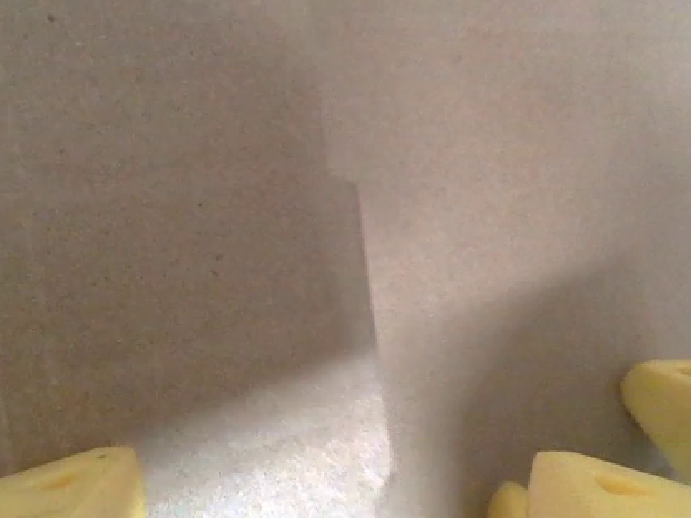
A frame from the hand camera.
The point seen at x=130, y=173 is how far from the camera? roughly 116 mm
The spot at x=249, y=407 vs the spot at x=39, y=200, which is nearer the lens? the spot at x=39, y=200
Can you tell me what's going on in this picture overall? This is a close view of a plain, brownish-grey surface with a raised edge or seam running down the middle. Soft shadows and a brighter patch of light fall across it. Several yellow fingertips poke in along the bottom and right side, and nothing appears to be held between them.
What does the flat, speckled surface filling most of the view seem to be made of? Cardboard, by the look of it
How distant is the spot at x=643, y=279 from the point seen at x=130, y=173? roughly 170 mm
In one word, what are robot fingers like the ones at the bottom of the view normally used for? Gripping
